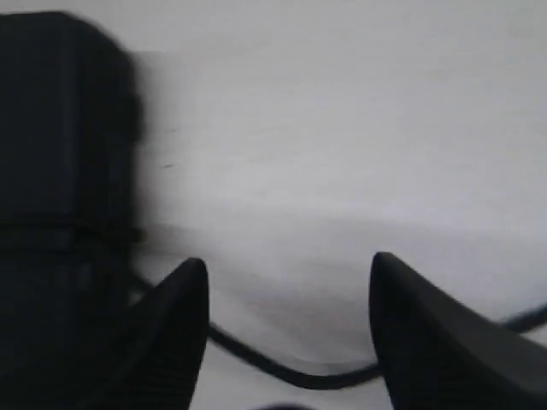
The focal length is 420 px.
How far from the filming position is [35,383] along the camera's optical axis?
0.191 feet

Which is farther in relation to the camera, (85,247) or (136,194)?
(136,194)

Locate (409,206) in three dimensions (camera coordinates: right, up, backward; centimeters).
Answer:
(7.6, -1.0, -23.5)

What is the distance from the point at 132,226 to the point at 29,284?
0.06 metres

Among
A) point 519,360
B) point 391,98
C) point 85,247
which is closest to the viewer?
point 519,360

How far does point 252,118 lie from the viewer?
25.6 cm

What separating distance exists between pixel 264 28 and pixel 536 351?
0.766ft

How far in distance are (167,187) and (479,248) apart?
18.2 centimetres

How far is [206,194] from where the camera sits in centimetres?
25.7

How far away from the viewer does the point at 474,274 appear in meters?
0.23

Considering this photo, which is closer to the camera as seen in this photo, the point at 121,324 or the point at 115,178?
the point at 121,324

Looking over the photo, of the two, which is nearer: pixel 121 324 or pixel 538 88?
pixel 121 324

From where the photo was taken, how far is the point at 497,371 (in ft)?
0.20

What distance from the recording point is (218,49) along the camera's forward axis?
10.38 inches

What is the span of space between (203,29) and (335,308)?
0.19m

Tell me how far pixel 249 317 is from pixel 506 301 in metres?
0.14

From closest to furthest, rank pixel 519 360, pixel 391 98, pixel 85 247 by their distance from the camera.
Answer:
pixel 519 360
pixel 85 247
pixel 391 98

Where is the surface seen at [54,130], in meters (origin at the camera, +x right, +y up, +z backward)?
(-0.104, 0.028, -0.203)

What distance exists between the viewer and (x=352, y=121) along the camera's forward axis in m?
0.24

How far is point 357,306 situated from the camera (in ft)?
0.77

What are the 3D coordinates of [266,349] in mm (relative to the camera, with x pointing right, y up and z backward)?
(-4, -93, -243)

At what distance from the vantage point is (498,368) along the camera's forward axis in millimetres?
61
